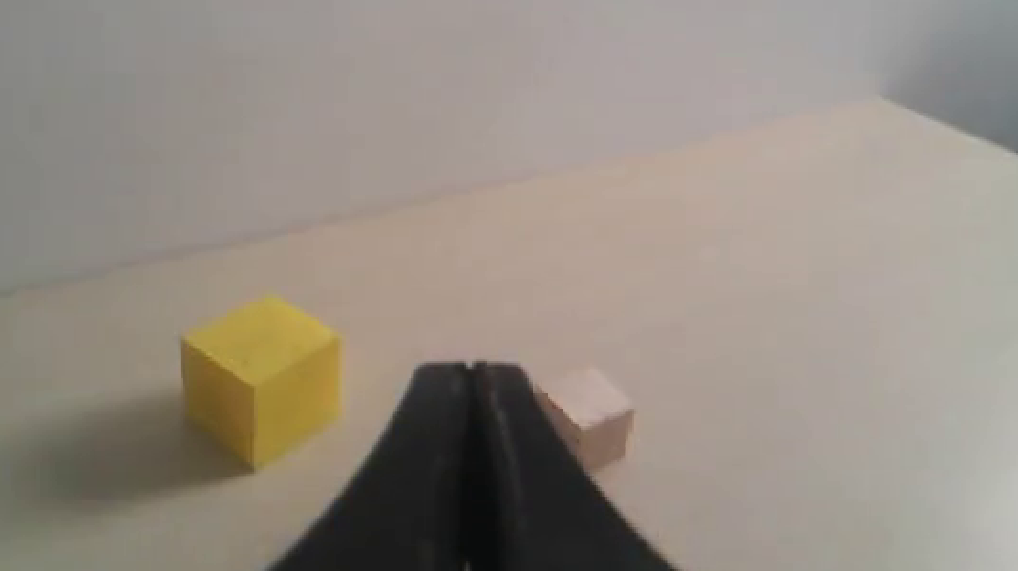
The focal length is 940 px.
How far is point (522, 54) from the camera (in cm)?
75.5
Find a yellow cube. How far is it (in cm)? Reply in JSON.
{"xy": [262, 367], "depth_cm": 48.0}
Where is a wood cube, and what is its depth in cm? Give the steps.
Pixel: (589, 411)
Endpoints: (567, 375), (618, 458)
Apparent size = sqrt((618 - 567)**2 + (458 - 375)**2) = 97 px
Actual size ~ 5.2 cm
Depth = focal length * actual size / apparent size = 940 * 5.2 / 97 = 50.4 cm
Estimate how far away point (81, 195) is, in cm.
61.6
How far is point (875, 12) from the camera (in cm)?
98.2
